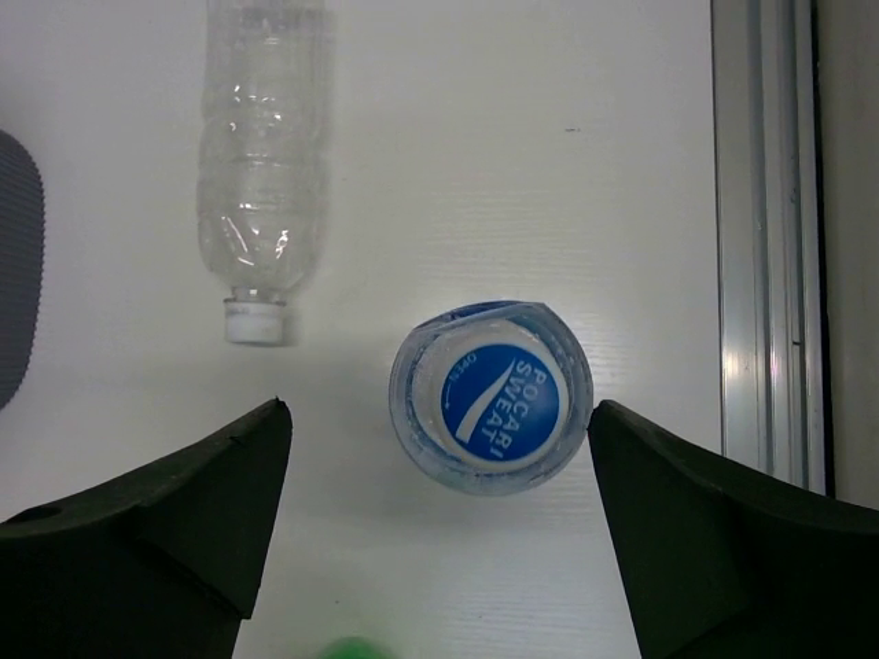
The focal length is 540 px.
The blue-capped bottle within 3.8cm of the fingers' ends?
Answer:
Yes.
